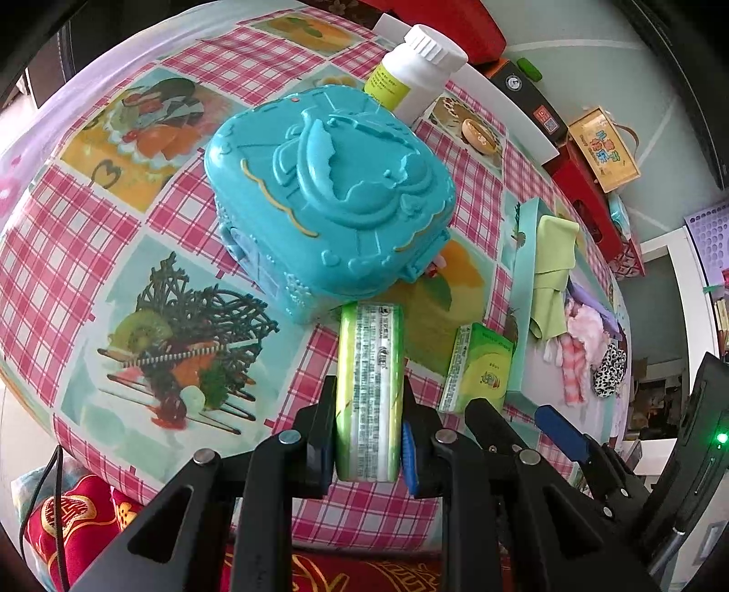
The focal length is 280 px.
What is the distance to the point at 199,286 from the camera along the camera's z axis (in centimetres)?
13.0

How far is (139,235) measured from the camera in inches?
4.58

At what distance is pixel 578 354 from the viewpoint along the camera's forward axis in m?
0.227

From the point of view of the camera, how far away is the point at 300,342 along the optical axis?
0.148m

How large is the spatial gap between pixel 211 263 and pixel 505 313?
9.01 inches

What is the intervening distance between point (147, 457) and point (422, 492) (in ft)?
0.430

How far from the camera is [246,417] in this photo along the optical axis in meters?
0.125

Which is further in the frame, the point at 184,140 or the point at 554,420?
the point at 554,420

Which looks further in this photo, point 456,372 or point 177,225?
point 456,372

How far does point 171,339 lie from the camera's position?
0.387 feet

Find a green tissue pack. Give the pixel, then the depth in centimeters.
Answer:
[369,364], 9.1 centimeters

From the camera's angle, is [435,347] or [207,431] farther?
[435,347]

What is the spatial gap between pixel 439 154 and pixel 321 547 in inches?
13.11

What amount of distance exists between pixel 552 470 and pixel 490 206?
262mm

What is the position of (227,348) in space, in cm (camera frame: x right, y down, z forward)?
(-6.9, 1.8, 13.0)

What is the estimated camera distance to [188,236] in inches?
5.15

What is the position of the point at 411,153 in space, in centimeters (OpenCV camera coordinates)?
(1.8, -5.9, 9.0)

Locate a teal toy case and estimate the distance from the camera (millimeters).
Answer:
(328,196), 71 millimeters

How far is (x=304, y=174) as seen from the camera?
70mm
